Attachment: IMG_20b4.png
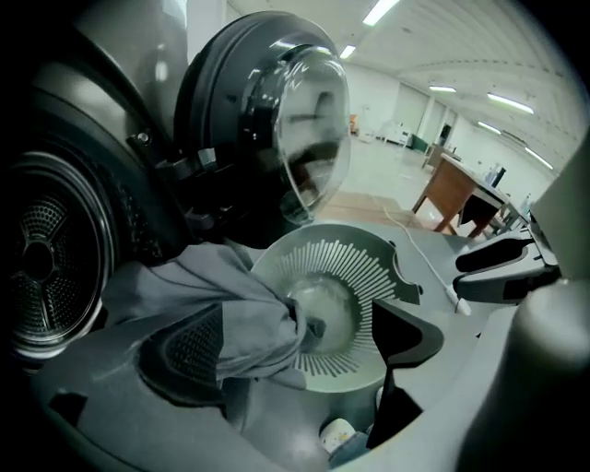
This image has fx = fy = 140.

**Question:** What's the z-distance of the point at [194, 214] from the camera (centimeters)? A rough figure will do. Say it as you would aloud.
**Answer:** fourteen centimetres

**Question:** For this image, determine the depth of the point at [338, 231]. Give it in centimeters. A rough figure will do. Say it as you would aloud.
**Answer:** thirty-five centimetres

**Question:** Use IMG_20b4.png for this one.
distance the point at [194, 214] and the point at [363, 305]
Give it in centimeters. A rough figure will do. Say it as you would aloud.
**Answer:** fifty-two centimetres

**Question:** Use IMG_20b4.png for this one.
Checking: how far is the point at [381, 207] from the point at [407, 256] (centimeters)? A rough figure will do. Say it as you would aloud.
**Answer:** fifty-nine centimetres

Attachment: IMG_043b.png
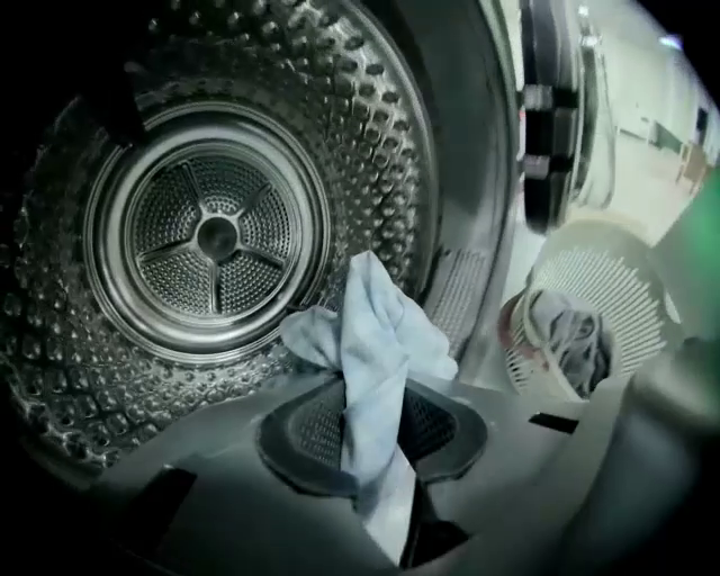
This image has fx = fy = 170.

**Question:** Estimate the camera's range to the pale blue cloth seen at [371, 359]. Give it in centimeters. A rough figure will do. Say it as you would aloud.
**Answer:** nine centimetres

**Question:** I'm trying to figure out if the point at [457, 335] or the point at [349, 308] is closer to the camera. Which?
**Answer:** the point at [349, 308]

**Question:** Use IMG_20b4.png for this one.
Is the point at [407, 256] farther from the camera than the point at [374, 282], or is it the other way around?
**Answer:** the point at [407, 256]

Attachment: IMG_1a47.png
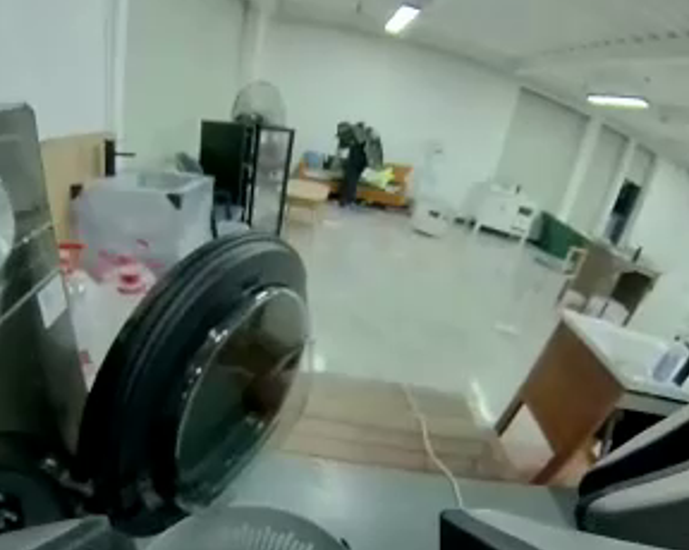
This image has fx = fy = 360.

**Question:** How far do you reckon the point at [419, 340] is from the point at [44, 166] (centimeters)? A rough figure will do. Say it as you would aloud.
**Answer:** two hundred twenty-five centimetres

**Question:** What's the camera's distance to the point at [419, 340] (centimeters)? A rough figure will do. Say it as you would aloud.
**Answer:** two hundred forty centimetres

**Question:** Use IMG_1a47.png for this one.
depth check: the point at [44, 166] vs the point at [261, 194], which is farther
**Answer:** the point at [261, 194]

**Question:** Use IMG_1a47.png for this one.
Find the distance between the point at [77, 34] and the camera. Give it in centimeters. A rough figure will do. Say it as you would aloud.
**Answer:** one hundred fifteen centimetres

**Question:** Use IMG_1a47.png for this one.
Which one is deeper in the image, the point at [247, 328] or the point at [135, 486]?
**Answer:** the point at [247, 328]

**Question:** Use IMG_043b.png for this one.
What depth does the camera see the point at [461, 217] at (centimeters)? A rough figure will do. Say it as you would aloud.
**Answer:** eighteen centimetres

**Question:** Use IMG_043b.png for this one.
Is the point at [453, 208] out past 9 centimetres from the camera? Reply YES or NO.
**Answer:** YES

